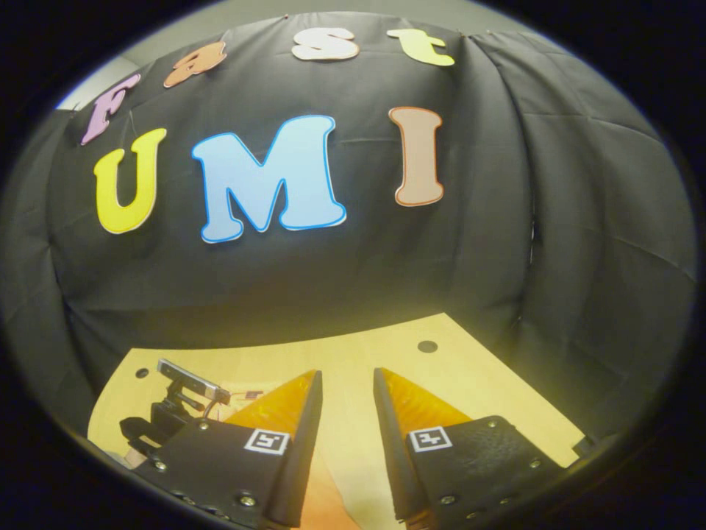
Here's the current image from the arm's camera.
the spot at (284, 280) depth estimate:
57.4cm
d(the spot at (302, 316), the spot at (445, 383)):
41.4cm
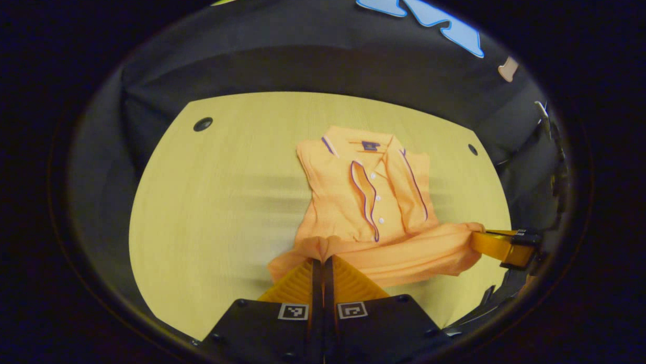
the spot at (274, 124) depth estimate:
38.4cm
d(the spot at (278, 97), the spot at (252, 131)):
16.4cm
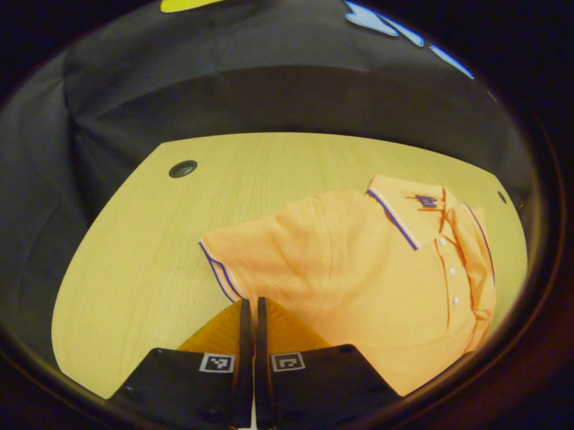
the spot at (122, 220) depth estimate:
21.4cm
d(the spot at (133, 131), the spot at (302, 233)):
52.9cm
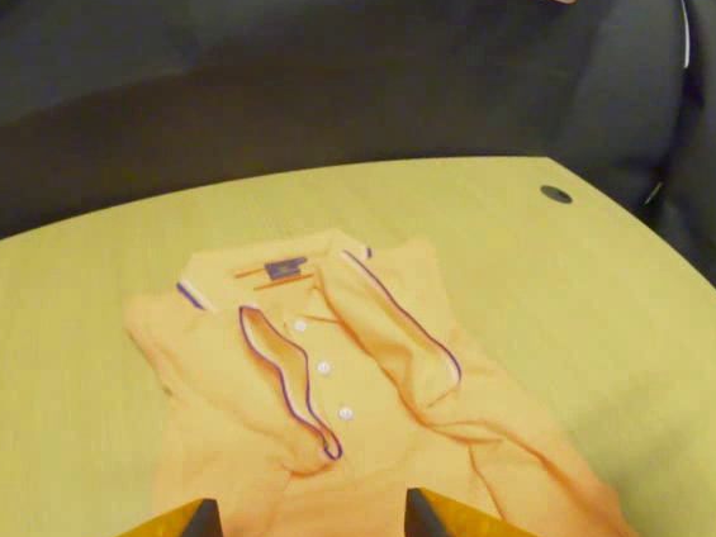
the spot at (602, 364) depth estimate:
30.1cm
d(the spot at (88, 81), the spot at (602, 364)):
60.6cm
